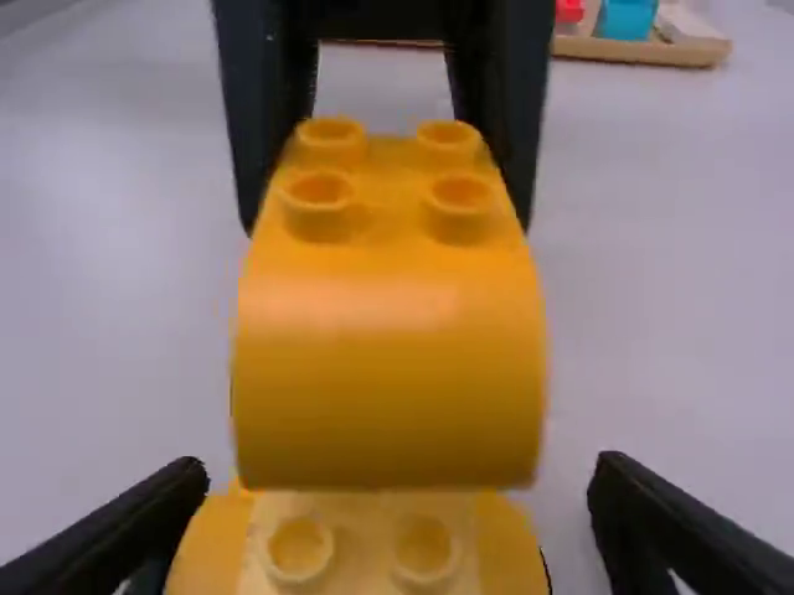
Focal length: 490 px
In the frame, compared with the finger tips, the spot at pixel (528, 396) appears higher.
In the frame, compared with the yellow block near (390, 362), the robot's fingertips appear lower.
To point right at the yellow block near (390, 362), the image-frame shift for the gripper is up.
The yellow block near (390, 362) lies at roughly 5.0 cm from the camera.
